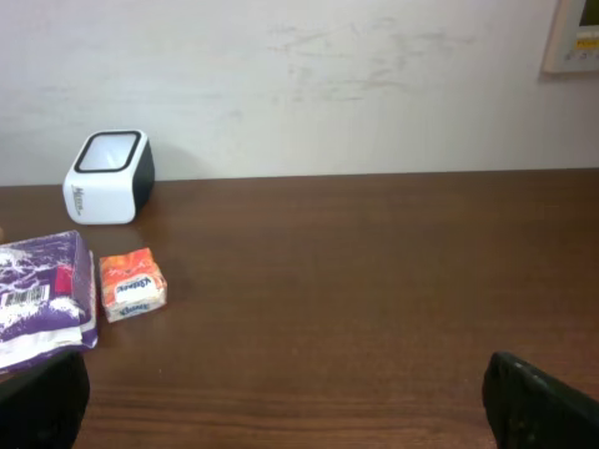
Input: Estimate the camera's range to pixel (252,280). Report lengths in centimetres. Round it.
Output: Pixel (252,280) sits 40 cm from the camera.
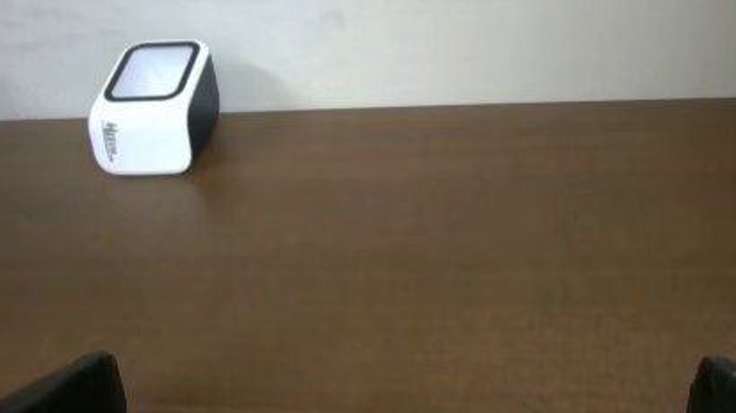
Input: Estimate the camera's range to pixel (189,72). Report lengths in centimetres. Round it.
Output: Pixel (189,72) sits 54 cm from the camera.
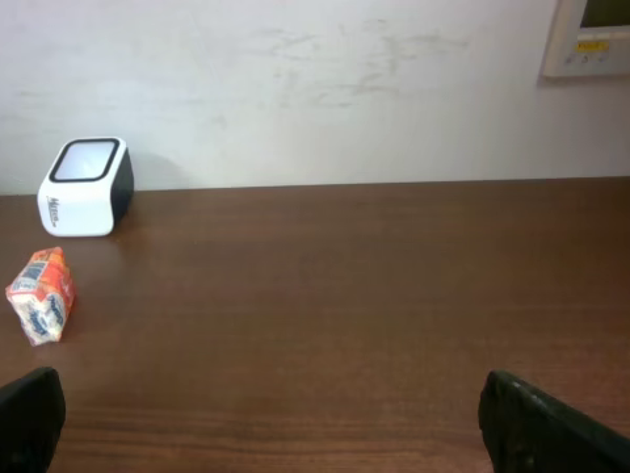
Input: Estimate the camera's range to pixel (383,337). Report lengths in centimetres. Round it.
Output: Pixel (383,337) sits 36 cm from the camera.
